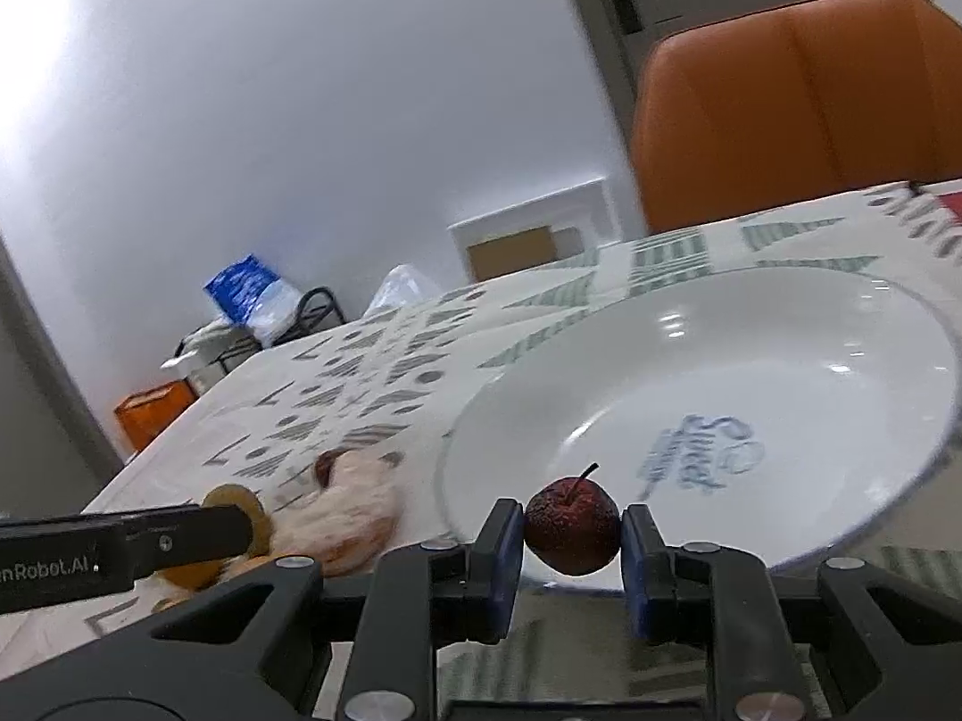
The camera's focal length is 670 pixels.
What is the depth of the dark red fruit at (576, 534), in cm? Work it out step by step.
Actual span ≈ 2.0 cm
Edge pixels: (551, 484), (594, 571)
Span in the image = √((594 - 551)² + (571 - 484)²) = 97 px
Depth = focal length · actual span / span in the image = 670 · 2.0 / 97 = 13.8 cm
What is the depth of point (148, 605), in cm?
30.6
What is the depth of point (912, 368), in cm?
23.4
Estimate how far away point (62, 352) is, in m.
2.238
